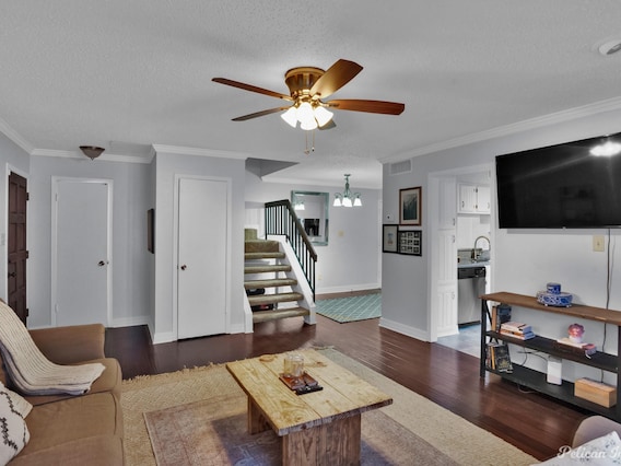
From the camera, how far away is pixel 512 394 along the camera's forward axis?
3.21m

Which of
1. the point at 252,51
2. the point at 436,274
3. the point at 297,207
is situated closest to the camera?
the point at 252,51

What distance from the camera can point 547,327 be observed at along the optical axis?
3425 millimetres

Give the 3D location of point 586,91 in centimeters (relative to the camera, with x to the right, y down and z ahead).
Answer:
(197, -101, 273)

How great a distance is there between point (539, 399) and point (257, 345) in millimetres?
2861

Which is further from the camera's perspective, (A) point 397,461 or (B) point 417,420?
(B) point 417,420

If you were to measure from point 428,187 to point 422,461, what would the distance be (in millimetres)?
3135

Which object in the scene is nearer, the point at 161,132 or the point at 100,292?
the point at 161,132

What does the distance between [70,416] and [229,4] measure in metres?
2.09

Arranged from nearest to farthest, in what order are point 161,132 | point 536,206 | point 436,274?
point 536,206
point 161,132
point 436,274

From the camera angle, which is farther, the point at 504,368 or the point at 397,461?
the point at 504,368

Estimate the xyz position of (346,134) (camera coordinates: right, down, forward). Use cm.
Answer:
(37, -102, 398)

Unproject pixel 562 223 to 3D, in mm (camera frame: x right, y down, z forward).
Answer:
(2107, -78, 3198)

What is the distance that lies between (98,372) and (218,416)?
904 millimetres

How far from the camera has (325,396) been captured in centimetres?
216

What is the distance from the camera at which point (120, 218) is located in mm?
5339

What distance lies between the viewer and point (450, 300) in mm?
4878

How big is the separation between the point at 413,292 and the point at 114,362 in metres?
3.45

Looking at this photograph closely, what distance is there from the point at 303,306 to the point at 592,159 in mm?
3903

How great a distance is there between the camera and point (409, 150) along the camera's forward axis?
476cm

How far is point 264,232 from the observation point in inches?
292

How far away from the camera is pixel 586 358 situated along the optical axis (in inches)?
112

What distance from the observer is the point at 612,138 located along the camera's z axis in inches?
112
